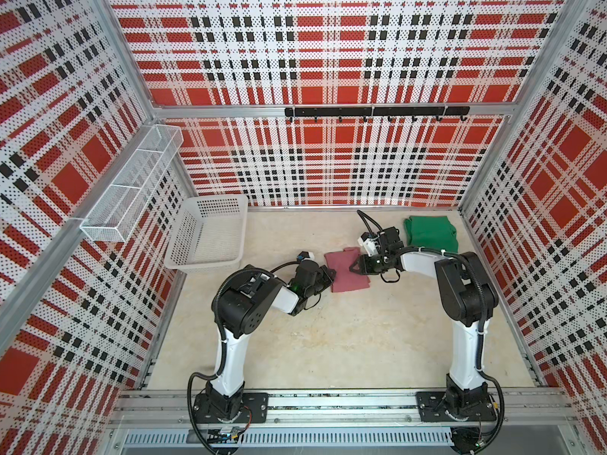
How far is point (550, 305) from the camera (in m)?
0.812
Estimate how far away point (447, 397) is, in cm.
68.0
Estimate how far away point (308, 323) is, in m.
0.903
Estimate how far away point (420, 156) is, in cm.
109.1
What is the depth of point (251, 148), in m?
1.052
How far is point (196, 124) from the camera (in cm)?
96.4
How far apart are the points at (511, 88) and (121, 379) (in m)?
1.459
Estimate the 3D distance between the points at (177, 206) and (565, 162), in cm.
128.4
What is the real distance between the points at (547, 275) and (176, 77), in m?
1.264
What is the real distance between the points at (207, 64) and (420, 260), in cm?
82.0
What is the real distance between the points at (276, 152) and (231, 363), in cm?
76.1
